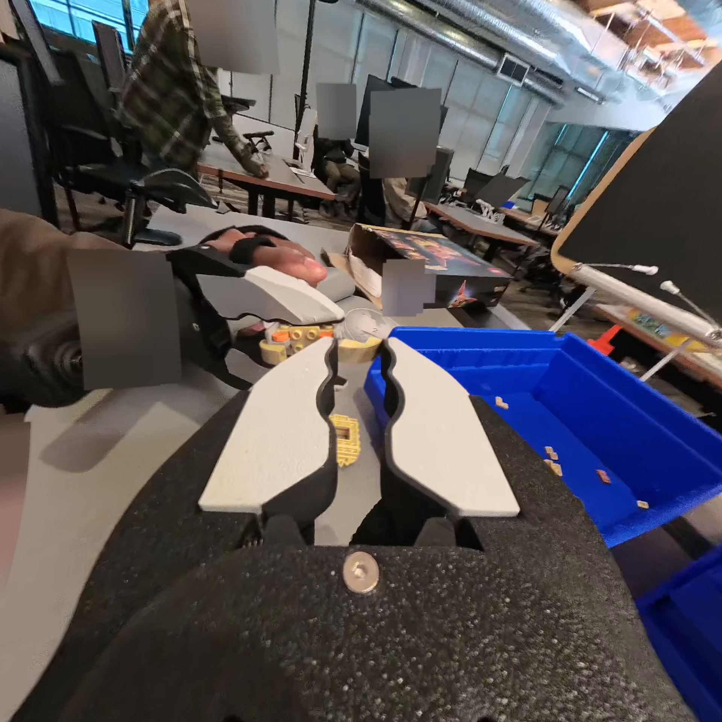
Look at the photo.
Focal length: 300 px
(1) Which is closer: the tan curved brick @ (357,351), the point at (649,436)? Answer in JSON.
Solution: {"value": "tan curved brick @ (357,351)"}
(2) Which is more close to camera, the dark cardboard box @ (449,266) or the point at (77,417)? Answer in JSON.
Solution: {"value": "point at (77,417)"}
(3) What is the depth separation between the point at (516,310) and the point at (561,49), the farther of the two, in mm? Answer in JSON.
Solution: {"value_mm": 1380}
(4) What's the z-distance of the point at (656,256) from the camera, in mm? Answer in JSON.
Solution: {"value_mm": 425}
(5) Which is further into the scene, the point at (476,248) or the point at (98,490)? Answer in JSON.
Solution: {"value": "point at (476,248)"}
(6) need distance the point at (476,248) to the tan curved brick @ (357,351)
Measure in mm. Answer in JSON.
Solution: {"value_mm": 3937}
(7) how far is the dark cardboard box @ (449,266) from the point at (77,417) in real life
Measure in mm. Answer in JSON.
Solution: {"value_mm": 606}
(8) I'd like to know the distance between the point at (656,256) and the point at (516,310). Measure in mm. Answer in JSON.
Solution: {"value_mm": 3057}
